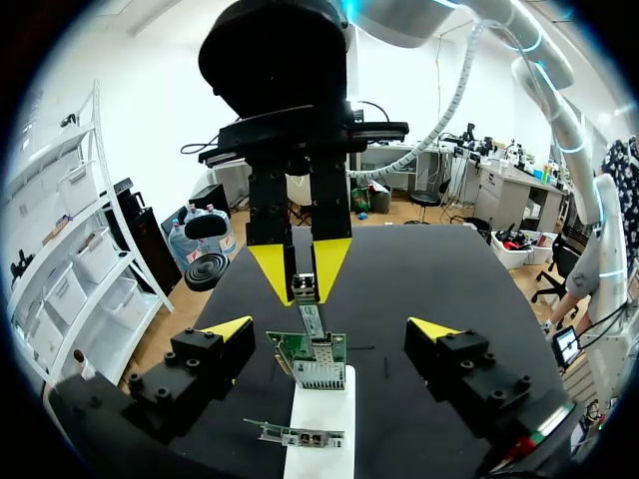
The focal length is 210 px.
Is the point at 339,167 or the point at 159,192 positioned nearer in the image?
the point at 339,167

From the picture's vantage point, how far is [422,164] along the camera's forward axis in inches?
94.48

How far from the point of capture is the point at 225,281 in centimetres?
42.6

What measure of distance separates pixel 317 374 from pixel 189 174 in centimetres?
259.8

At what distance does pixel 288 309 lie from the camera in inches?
14.20

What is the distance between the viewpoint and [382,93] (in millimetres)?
2126

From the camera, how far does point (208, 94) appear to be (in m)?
1.939

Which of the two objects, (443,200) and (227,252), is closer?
(227,252)

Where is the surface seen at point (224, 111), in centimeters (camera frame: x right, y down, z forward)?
(-154.2, -195.5, 235.3)

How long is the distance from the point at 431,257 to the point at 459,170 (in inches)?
92.21

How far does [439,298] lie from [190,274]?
49.10 inches

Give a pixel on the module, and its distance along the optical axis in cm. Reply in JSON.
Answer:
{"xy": [308, 291], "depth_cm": 12.1}

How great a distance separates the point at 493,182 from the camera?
135.7cm

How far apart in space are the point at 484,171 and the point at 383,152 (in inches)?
51.47

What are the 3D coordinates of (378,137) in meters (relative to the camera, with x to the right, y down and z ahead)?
(0.031, -0.065, 0.114)

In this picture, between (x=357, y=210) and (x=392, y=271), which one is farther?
(x=357, y=210)

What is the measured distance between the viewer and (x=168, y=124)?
4.860ft

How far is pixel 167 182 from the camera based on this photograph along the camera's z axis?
165.7 centimetres
